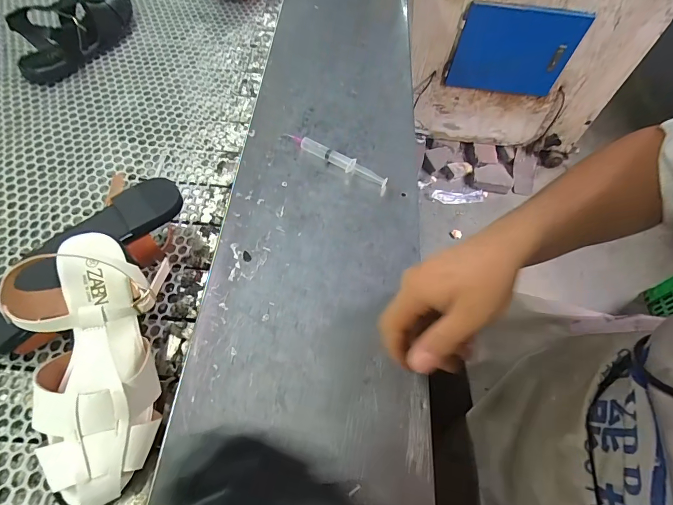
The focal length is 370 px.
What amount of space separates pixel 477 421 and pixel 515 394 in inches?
2.16

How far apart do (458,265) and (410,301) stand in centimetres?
4.9

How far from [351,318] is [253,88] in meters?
0.46

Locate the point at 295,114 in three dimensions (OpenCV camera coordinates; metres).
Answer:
(-0.062, -0.209, 0.559)

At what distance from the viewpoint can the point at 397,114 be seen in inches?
23.40

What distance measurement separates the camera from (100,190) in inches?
20.00

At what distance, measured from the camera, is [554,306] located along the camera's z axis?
0.54m

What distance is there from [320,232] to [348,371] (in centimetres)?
17.3

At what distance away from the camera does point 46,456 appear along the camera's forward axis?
0.30m

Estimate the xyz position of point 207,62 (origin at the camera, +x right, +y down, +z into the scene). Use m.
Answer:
(-0.236, -0.347, 0.674)

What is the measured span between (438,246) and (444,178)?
0.32 meters

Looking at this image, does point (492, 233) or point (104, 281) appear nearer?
point (492, 233)

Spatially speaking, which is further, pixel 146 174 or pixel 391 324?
pixel 146 174

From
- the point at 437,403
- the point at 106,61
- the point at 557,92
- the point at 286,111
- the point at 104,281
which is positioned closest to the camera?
the point at 104,281

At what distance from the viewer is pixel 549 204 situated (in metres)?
0.34

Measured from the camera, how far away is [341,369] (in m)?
0.38

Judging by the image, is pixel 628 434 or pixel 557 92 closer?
pixel 628 434

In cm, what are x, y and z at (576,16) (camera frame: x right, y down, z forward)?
(80.1, -78.6, 123.0)

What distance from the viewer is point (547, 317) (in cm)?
49.0

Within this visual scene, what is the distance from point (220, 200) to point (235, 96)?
0.742 ft

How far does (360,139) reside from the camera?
0.55 m

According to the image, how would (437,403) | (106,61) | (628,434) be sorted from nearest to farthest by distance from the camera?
1. (628,434)
2. (437,403)
3. (106,61)

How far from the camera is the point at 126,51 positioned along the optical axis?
2.240ft
